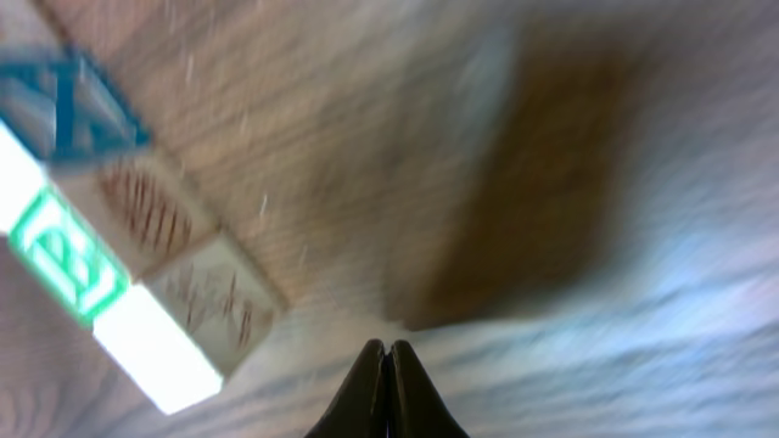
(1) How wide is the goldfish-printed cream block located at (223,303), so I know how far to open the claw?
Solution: Approx. 1.2 inches
